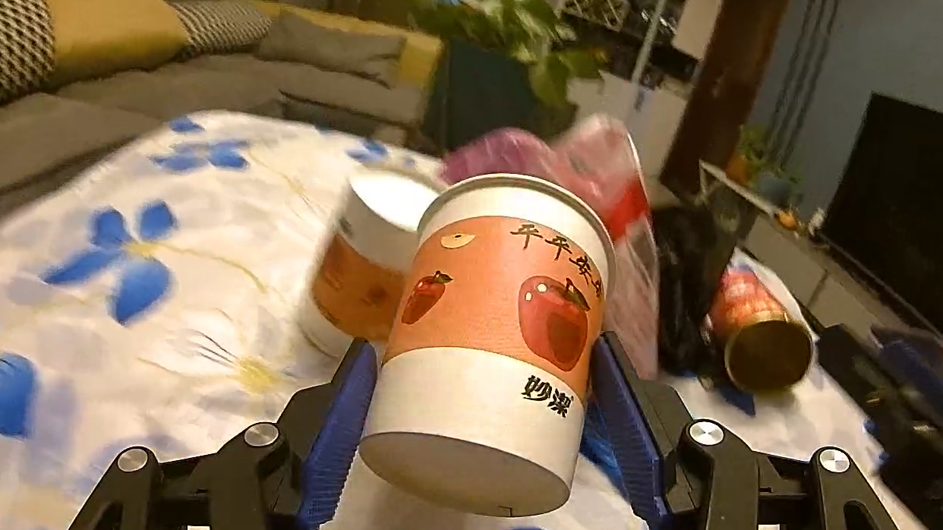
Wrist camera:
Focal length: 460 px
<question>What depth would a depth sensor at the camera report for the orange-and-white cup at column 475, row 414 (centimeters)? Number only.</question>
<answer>8.6</answer>
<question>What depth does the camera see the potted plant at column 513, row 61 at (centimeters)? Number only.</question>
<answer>56.7</answer>
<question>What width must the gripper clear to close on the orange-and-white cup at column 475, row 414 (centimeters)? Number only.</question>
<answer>4.8</answer>
